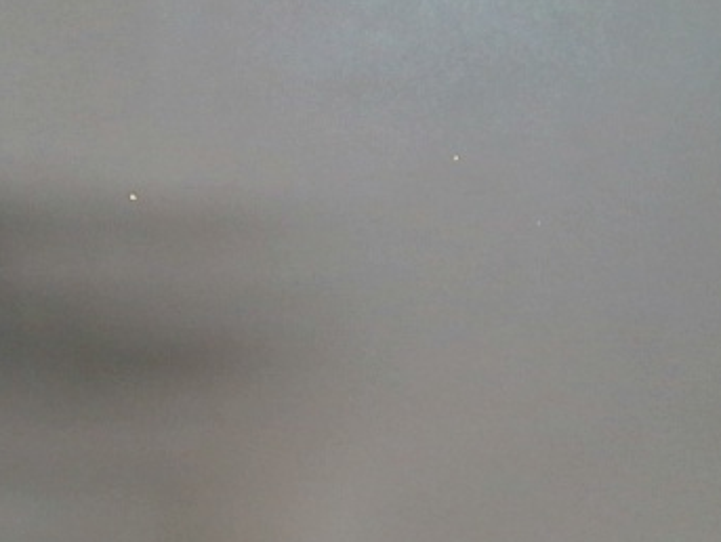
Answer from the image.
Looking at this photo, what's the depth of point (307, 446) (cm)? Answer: 67.3 cm
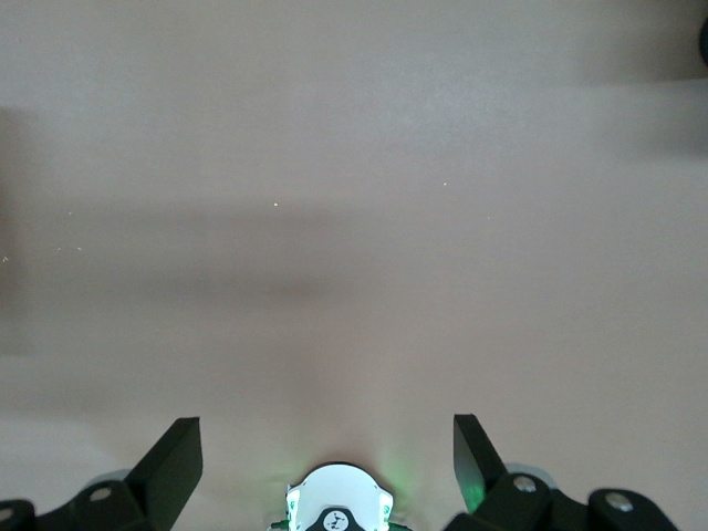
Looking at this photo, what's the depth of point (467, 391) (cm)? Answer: 70.5 cm
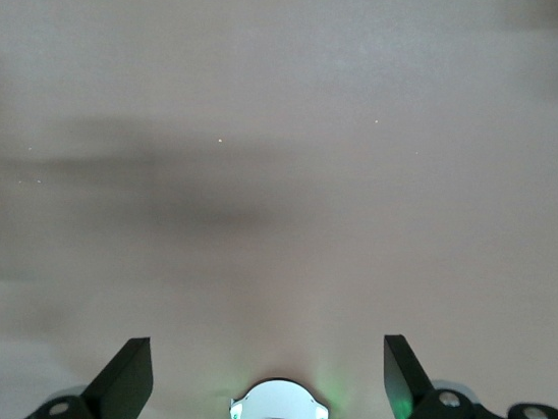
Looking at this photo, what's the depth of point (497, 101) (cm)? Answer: 57.8 cm
